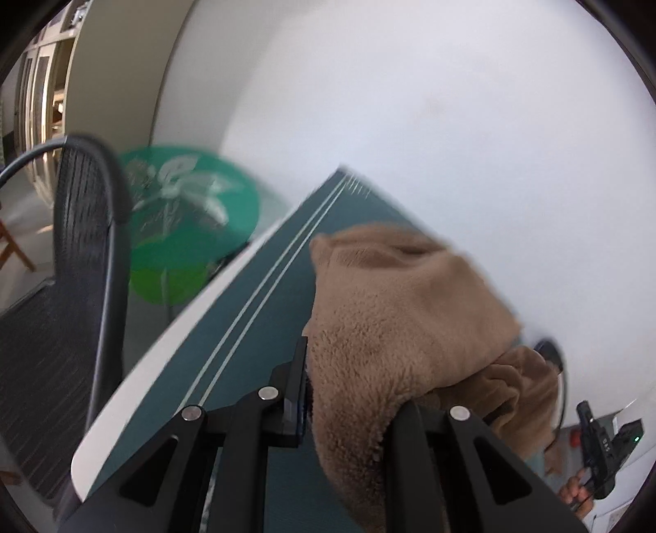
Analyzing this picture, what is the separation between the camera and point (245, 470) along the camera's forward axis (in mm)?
44

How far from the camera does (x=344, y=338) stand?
0.293 feet

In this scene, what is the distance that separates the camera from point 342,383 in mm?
77

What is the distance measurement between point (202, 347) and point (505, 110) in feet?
2.588

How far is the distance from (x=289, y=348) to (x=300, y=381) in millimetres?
203

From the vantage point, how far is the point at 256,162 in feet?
2.334

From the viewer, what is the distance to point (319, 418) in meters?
0.072

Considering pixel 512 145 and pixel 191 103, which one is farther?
pixel 191 103

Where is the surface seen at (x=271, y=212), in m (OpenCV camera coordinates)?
(-0.186, -0.224, 0.807)

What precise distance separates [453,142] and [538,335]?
808 mm

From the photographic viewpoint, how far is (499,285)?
70.0 centimetres

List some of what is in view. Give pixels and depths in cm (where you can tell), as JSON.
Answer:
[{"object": "teal mat", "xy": [254, 320], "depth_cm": 28.0}, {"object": "mesh chair", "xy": [82, 245]}, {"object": "brown fleece garment", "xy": [402, 311], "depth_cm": 9.9}, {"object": "white table", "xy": [135, 389], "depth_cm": 16.3}]

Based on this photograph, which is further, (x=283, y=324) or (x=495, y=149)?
(x=495, y=149)

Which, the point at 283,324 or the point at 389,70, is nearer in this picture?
the point at 283,324

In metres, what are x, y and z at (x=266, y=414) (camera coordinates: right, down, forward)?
(-0.019, 0.042, 0.069)

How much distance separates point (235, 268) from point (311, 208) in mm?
235

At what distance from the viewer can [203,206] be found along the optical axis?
0.597 m

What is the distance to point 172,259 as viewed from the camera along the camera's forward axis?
0.465 meters
